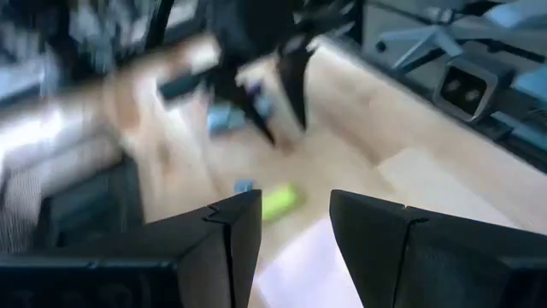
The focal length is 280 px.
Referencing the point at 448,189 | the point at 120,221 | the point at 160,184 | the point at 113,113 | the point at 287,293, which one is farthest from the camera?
the point at 113,113

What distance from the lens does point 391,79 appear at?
315 mm

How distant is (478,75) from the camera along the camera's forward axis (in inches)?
8.78

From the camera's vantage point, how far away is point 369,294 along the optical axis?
81 millimetres

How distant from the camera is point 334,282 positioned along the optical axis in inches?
7.41

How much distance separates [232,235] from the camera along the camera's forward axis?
0.216 feet

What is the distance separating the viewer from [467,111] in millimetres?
244

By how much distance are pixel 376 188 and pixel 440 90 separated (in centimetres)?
11.9

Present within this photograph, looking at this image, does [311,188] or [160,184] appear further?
[160,184]

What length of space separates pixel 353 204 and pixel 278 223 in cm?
14.4

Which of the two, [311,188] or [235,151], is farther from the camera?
[235,151]

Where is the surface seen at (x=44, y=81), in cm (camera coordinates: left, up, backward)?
(39.3, 12.7, -46.7)

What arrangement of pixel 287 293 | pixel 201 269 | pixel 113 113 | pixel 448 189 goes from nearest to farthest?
pixel 201 269 → pixel 287 293 → pixel 448 189 → pixel 113 113

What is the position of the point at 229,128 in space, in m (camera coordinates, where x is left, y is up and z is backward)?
(0.052, 0.031, -0.316)

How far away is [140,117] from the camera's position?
37.1 centimetres

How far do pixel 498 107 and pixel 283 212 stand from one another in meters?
0.20

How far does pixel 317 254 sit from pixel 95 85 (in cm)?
46.7

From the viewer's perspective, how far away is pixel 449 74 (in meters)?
0.24

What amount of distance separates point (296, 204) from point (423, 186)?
0.10 metres

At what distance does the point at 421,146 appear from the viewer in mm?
246

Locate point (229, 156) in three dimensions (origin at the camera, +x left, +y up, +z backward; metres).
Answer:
(0.047, 0.000, -0.287)

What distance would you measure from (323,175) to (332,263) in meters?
0.08

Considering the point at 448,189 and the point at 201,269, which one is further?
the point at 448,189
